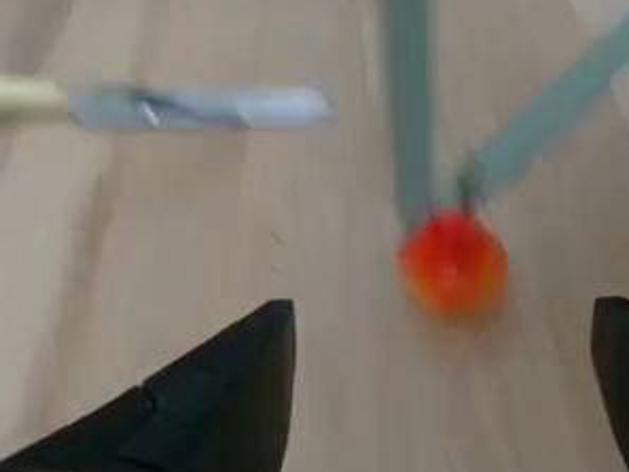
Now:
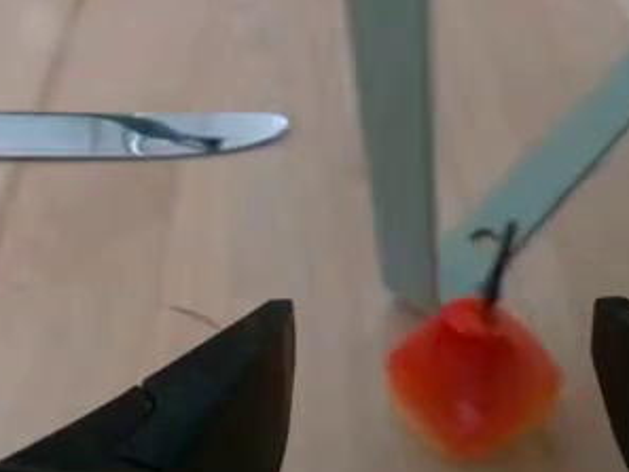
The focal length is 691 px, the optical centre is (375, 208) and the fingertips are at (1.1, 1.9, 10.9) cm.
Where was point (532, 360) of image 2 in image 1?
[492, 248]
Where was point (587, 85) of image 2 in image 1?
[550, 79]
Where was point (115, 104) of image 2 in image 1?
[195, 82]
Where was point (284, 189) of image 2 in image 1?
[325, 150]
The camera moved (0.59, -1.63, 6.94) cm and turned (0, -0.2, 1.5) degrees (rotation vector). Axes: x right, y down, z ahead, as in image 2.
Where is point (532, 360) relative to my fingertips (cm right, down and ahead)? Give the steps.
Same point in image 1: (492, 248)
Lens distortion: small
Corrected for the turn = (492, 248) rotated by (0, 0.2, -1.5) degrees = (495, 245)
Shift in y = 245 - 360 = -115 px
Pixels from centre = 245 - 208 = 37 px
Depth = (focal length × move down - pixels from centre × move ahead) / shift = (691 × (-1.63) - 37 × 6.94) / (-115) = (-1126.33 - 256.78) / (-115) = -1383.11 / (-115) = 12.0 cm
Right of the camera = (x - centre x) × depth / focal length = (532 - 375) × 12.0 / 691 = 2.7 cm
Down from the camera = (y - centre y) × depth / focal length = (360 - 208) × 12.0 / 691 = 2.6 cm
From the fingertips = (right, down, depth) - fingertips = (2.7, 2.6, 12.0) - (1.1, 1.9, 10.9) = (1.6, 0.7, 1.1) cm
Between the fingers? maybe
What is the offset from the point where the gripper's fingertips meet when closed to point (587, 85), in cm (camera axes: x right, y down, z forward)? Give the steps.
Same point in image 1: (550, 79)
Lens distortion: small
Corrected for the turn = (550, 79) rotated by (0, 0.2, -1.5) degrees = (549, 74)
Shift in x = 549 - 587 = -38 px
Pixels from centre = 549 - 375 = 174 px
Depth = (focal length × move right - pixels from centre × move ahead) / shift = (691 × 0.59 - 174 × 6.94) / (-38) = (407.69 - 1207.56) / (-38) = -799.87 / (-38) = 21.0 cm
Right of the camera = (x - centre x) × depth / focal length = (587 - 375) × 21.0 / 691 = 6.4 cm
Down from the camera = (y - centre y) × depth / focal length = (85 - 208) × 21.0 / 691 = -3.7 cm
From the fingertips = (right, down, depth) - fingertips = (6.4, -3.7, 21.0) - (1.1, 1.9, 10.9) = (5.3, -5.6, 10.1) cm
Between the fingers? no
